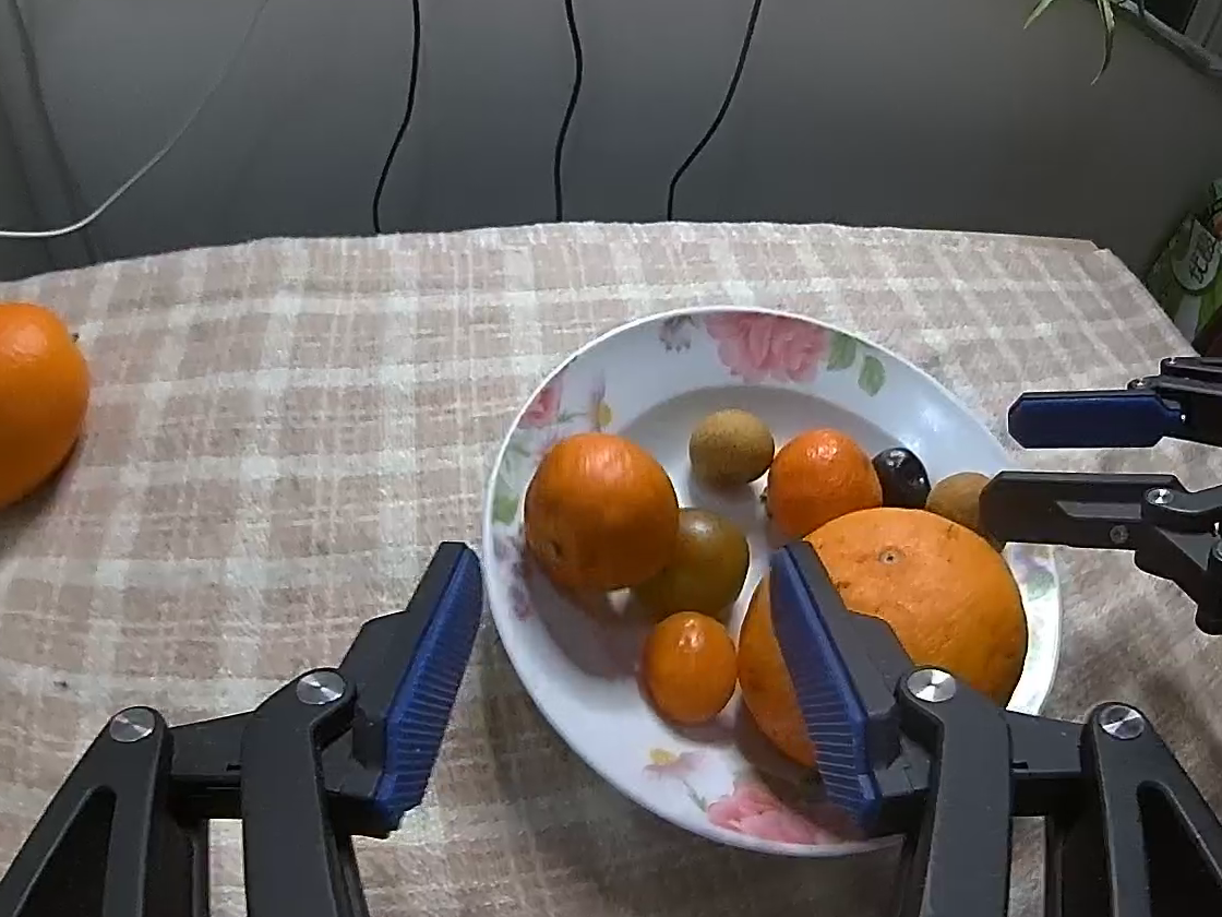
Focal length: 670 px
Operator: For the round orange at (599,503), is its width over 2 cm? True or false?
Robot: True.
